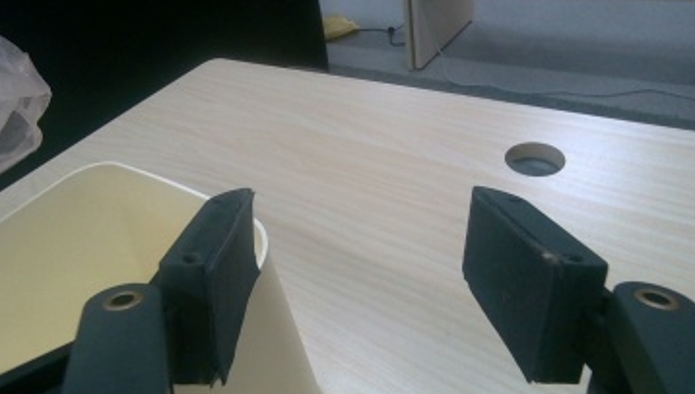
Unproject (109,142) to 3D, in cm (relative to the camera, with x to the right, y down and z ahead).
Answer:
(-32.2, -7.4, 54.9)

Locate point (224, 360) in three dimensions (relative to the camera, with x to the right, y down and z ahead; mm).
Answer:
(-22, 28, 73)

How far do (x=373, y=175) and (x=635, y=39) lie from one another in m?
1.916

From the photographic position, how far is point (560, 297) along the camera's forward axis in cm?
7.1

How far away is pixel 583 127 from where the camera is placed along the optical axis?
418 millimetres

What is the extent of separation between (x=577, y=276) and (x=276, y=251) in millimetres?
309

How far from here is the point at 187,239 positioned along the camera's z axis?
0.245 feet

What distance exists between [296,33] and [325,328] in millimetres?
1294

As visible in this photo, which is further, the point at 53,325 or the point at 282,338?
the point at 53,325

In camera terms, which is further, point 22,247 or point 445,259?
point 445,259

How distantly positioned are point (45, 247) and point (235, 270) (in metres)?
0.212

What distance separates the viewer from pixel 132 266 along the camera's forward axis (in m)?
0.278

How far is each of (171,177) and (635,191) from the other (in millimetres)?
445

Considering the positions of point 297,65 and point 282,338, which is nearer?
point 282,338

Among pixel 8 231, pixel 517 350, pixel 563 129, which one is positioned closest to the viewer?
pixel 517 350

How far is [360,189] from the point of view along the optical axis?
1.318ft

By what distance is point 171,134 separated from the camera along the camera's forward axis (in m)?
0.535

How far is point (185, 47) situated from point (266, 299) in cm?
107.1

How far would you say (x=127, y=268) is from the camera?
275 mm

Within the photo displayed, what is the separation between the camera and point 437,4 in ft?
5.881

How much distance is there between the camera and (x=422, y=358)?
27.6cm

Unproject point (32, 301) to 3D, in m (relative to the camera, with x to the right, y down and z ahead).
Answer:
(-0.181, 0.060, 0.231)

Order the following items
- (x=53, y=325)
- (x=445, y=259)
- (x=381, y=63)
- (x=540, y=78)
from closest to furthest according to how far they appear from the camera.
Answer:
(x=53, y=325) → (x=445, y=259) → (x=540, y=78) → (x=381, y=63)
